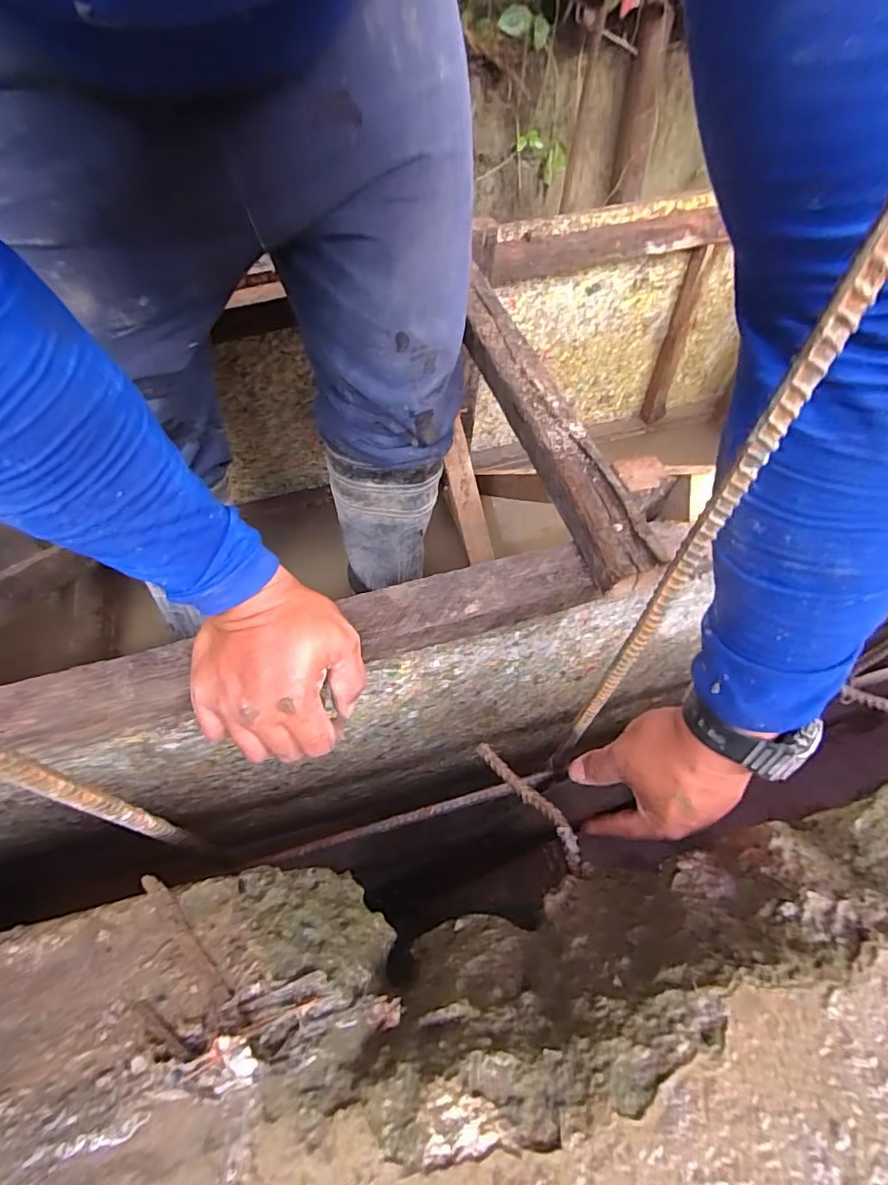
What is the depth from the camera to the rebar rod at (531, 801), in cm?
41.4
